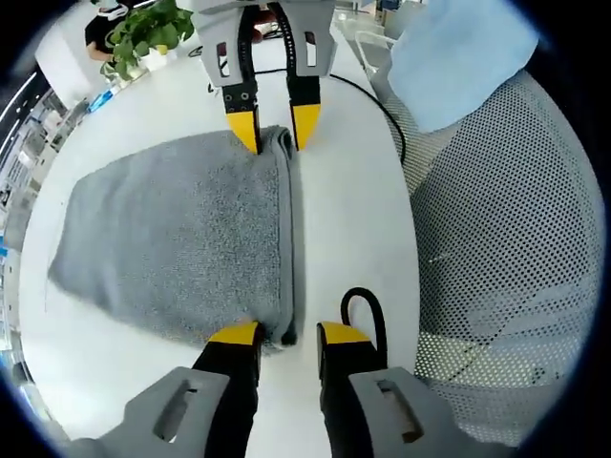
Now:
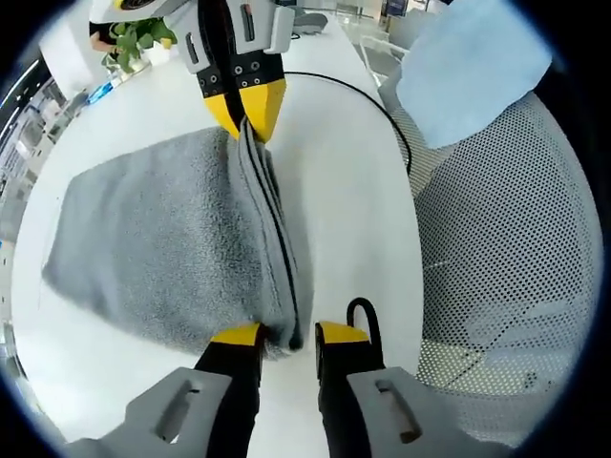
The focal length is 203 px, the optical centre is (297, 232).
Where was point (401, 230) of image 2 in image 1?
[397, 224]
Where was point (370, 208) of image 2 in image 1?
[365, 202]
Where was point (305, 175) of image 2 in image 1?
[299, 171]
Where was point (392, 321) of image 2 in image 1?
[388, 317]
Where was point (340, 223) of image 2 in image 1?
[334, 218]
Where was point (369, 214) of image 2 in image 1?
[364, 208]
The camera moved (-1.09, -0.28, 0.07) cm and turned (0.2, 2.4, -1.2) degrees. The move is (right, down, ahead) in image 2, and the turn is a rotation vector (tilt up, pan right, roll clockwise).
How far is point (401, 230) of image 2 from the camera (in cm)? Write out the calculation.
Match in image 1: (397, 224)
Lens distortion: too large to triangulate
Depth by eye ≈ 15.0 cm
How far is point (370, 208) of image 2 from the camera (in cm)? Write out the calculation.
Match in image 1: (365, 202)
Lens distortion: small
Without the rotation = (365, 202) rotated by (-0.2, -2.4, 1.2) degrees = (356, 204)
Shift in x = 356 - 370 = -14 px
Pixels from centre = 356 - 297 = 59 px
Depth = (focal length · move right - pixels from centre · move ahead) / shift = (203 · (-1.09) - 59 · 0.07) / (-14) = (-221.27 - 4.13) / (-14) = -225.4 / (-14) = 16.1 cm
